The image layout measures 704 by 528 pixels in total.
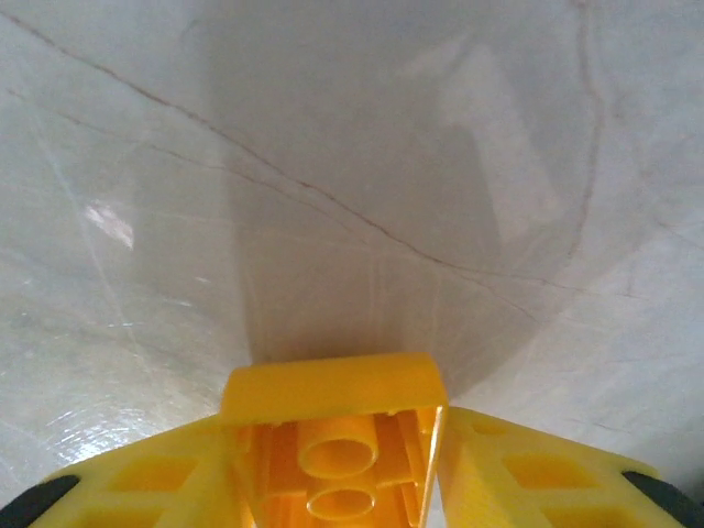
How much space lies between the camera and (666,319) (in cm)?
8.7

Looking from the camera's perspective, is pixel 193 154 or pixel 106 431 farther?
pixel 106 431

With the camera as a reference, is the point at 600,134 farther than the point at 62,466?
No

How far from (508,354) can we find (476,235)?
33 millimetres

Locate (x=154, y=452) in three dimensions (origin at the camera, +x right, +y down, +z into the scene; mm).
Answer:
(-31, 31, 70)

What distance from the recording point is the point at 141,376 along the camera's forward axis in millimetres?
85

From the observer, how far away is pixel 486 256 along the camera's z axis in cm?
7.3

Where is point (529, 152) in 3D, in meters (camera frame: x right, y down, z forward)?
(0.027, -0.016, 0.062)

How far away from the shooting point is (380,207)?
6.6cm

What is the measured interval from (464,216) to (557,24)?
0.091 feet

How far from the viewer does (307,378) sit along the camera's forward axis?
0.072 meters

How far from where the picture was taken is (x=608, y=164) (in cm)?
6.4

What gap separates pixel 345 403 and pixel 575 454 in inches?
1.47

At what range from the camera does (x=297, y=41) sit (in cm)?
5.1

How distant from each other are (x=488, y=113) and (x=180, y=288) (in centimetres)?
5.5

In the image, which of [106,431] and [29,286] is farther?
[106,431]

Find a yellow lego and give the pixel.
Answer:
(336,439)

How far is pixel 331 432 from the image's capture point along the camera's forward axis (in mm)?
72
